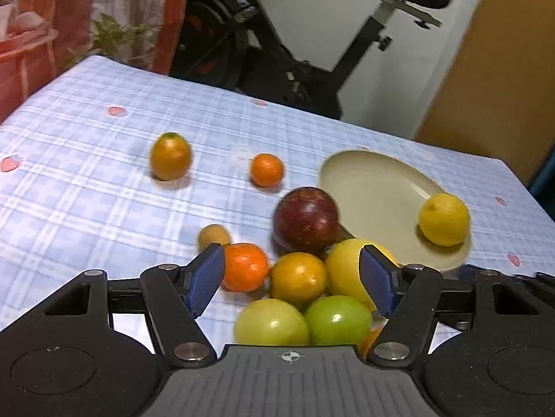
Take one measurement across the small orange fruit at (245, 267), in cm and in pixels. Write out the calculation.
Real size ≈ 3.5 cm
Edge pixels: (244, 292), (247, 243)
Size in pixels = sqrt((247 - 244)^2 + (292 - 243)^2) = 49 px
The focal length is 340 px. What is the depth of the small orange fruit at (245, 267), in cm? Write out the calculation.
Distance = focal length * real size / size in pixels = 340 * 3.5 / 49 = 24.3 cm
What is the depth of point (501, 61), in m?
0.598
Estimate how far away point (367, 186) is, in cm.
40.4
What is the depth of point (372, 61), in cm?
127.5
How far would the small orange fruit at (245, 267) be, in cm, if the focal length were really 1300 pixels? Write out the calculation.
Distance = focal length * real size / size in pixels = 1300 * 3.5 / 49 = 92.9 cm
